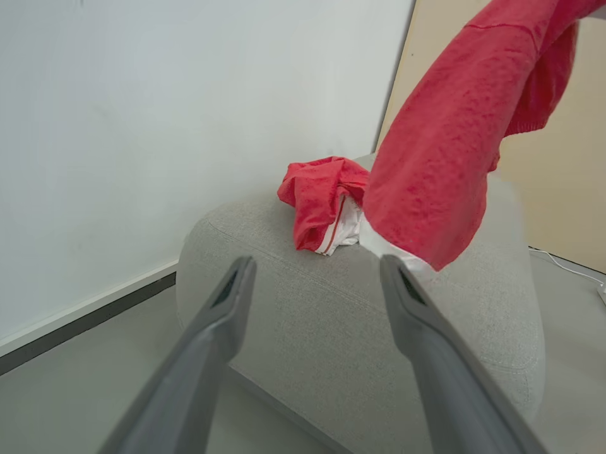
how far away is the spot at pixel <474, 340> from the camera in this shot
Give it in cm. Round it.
34 centimeters
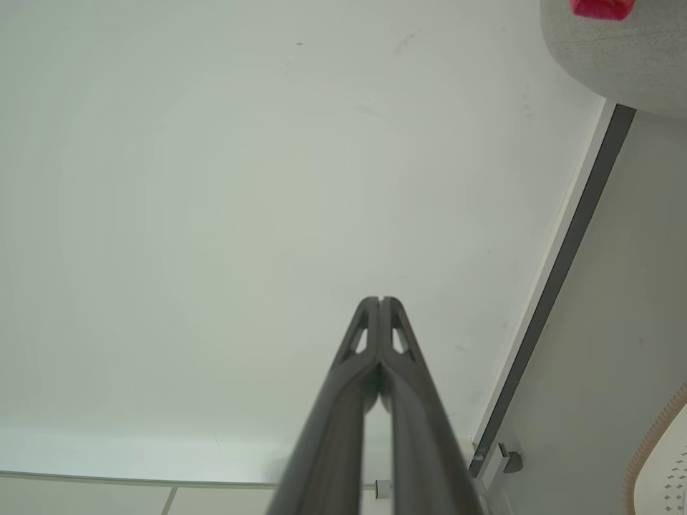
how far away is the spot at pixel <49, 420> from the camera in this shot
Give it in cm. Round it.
98 centimeters
